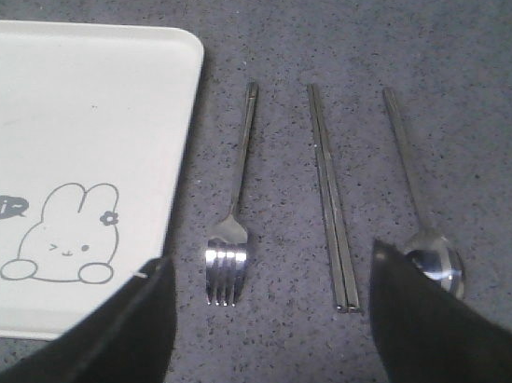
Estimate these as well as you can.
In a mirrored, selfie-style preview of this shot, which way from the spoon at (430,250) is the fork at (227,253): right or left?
right

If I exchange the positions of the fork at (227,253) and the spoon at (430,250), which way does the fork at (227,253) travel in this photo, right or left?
right

